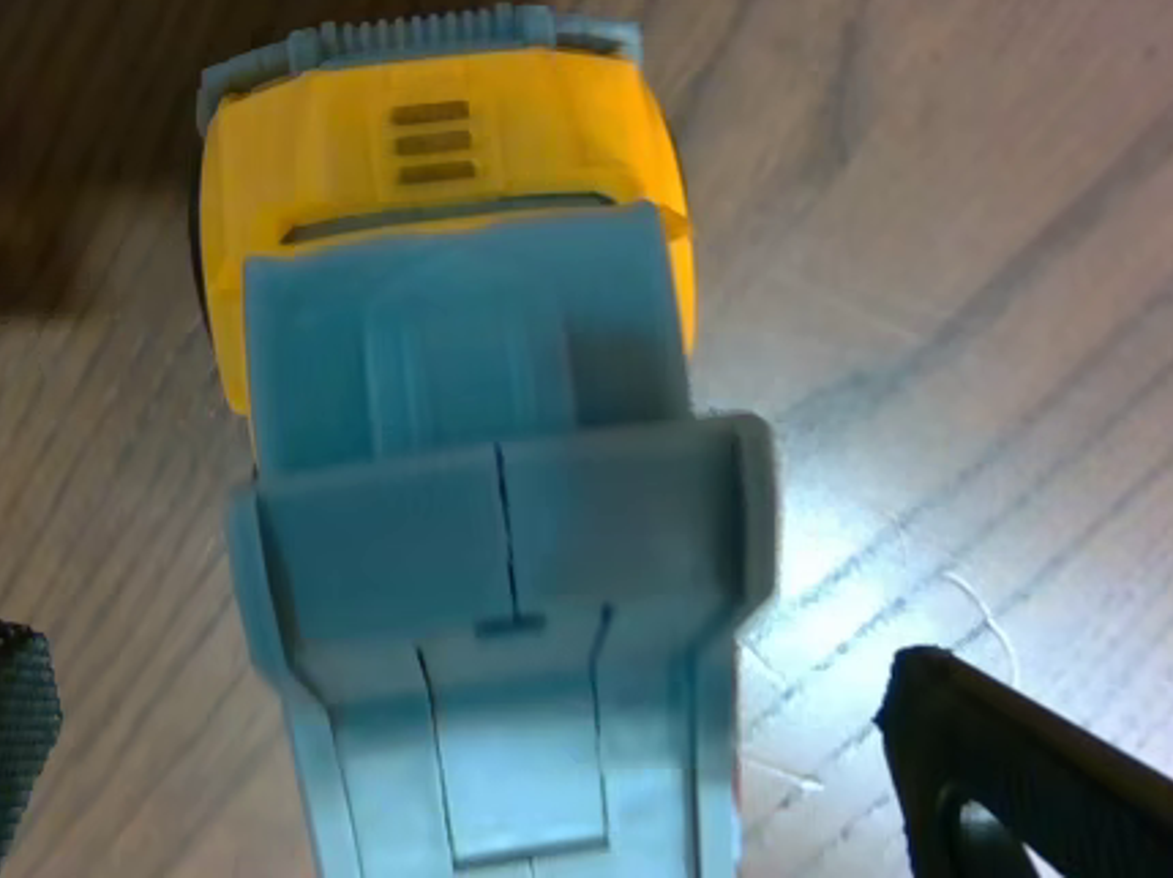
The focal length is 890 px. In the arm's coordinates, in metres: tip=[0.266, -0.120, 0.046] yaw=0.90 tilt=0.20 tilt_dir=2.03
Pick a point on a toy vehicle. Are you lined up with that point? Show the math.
Toy vehicle: at (503, 519)
Going straight down, the gripper lands at: (459, 708)
Gap right in the image: about 0.002 m
Gap up in the image: about 0.028 m
Image right, in the arm's axes = (cos(yaw), sin(yaw)) = (cos(0.90), sin(0.90)) = (0.622, 0.783)
Image up, in the arm's axes = (-sin(yaw), cos(yaw)) = (-0.783, 0.622)
Move = gap right * image right + gap up * image up = 0.002 * (0.622, 0.783) + 0.028 * (-0.783, 0.622) = (-0.021, 0.019) m
Goal = tip + move = (0.266, -0.120) + (-0.021, 0.019) = (0.245, -0.101) m
Length of the move = sqrt((-0.021)^2 + 0.019^2) = 0.028 m
Lined up (within 0.02 m)? 0.028 >= 0.02, so no
